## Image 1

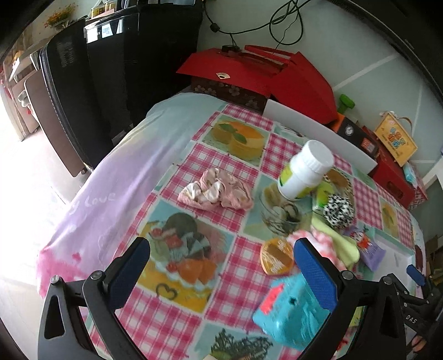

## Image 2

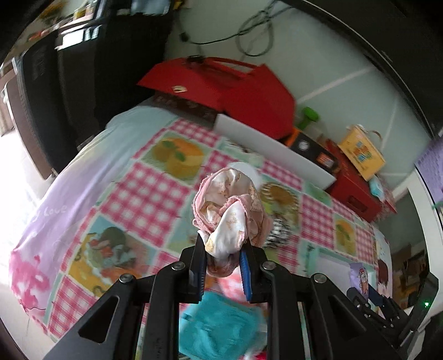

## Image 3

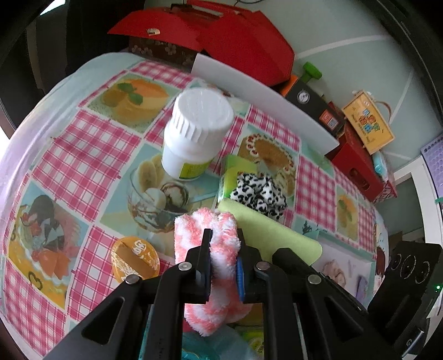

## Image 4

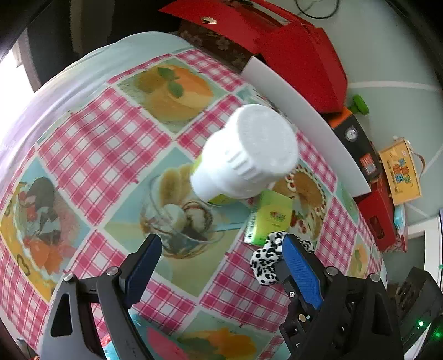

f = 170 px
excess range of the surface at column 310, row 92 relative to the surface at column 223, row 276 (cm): 9.1
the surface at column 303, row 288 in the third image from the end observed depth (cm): 6.1
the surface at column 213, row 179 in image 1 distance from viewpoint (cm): 23.2
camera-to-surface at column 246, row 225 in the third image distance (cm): 13.5
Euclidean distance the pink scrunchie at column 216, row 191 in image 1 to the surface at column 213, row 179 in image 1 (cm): 2.1
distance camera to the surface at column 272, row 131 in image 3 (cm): 29.3
